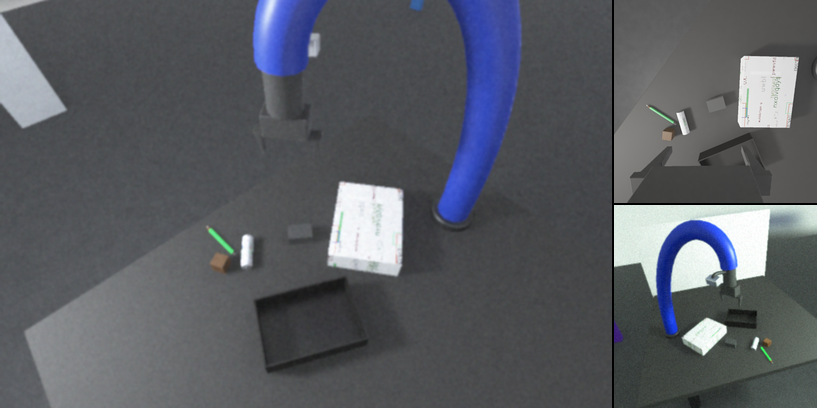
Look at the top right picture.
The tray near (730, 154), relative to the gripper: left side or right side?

Right

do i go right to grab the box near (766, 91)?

Yes

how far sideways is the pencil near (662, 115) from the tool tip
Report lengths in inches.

Left by 6 in

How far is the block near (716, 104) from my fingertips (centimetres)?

22 cm

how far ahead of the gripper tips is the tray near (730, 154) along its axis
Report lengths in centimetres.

24 cm

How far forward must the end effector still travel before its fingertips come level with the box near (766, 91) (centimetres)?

20 cm

